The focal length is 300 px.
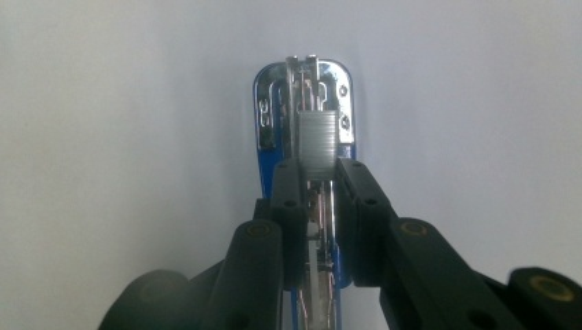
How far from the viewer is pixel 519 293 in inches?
2.16

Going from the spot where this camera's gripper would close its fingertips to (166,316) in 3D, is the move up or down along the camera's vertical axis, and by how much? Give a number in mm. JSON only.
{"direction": "down", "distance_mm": 20}

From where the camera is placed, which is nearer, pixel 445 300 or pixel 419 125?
pixel 445 300

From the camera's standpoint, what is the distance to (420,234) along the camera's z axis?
68 millimetres

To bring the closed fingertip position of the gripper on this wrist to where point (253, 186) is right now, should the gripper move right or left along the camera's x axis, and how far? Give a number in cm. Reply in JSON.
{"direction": "left", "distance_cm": 3.1}

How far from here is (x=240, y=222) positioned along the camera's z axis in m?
0.184

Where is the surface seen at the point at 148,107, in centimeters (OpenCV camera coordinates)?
(-8.6, -3.5, 18.1)

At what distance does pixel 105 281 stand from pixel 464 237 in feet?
0.742

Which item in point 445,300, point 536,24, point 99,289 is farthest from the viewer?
point 99,289

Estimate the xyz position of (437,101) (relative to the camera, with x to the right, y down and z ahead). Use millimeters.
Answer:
(86, -37, 175)

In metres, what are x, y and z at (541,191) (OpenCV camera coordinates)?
(0.149, 0.016, 0.176)

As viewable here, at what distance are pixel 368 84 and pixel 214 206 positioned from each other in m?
0.118

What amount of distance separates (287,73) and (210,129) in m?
0.062

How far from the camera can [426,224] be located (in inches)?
2.84

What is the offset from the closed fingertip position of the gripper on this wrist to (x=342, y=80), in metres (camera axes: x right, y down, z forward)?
(0.019, -0.051, 0.047)

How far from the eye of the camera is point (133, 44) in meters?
0.179

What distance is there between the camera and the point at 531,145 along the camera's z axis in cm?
17.4

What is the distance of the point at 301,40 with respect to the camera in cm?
17.6

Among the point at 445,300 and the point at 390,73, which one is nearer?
the point at 445,300

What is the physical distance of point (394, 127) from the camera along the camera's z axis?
0.177 metres

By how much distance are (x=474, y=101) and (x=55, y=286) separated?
28.5 cm

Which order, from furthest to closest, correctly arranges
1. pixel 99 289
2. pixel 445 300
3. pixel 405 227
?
1. pixel 99 289
2. pixel 405 227
3. pixel 445 300

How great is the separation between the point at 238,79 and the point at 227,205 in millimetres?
77

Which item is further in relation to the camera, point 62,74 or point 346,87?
point 62,74

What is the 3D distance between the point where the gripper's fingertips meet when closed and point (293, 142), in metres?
0.040

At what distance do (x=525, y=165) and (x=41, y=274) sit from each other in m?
0.307

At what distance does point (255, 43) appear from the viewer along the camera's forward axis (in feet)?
0.579
